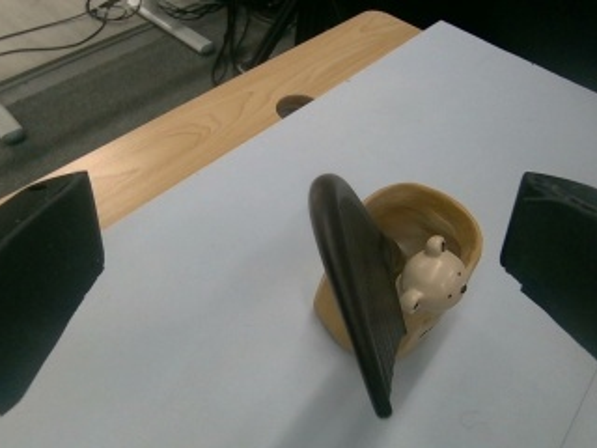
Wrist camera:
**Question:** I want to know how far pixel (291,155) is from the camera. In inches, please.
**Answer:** Seen from the camera, pixel (291,155) lies at a depth of 13.8 in.

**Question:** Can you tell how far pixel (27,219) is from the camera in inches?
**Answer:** The camera is separated from pixel (27,219) by 2.5 in.

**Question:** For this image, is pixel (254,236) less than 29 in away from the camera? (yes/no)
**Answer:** yes

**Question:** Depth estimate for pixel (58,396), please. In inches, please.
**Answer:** Pixel (58,396) lies at roughly 8.6 in from the camera.

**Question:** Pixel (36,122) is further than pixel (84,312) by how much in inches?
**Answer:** Pixel (36,122) sits deeper in the scene than pixel (84,312), by 38.5 in.

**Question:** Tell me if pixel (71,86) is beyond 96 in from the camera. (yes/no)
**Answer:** no

